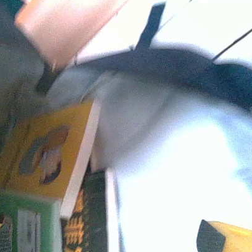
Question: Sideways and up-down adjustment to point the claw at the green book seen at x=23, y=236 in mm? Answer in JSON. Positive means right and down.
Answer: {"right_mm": -89, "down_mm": 150}

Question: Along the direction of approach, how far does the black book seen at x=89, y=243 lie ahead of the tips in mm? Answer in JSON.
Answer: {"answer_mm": 118}

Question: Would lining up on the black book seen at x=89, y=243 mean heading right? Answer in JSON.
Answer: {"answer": false}

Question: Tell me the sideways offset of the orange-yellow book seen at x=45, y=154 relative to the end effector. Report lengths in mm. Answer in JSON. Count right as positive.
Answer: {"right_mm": -73}

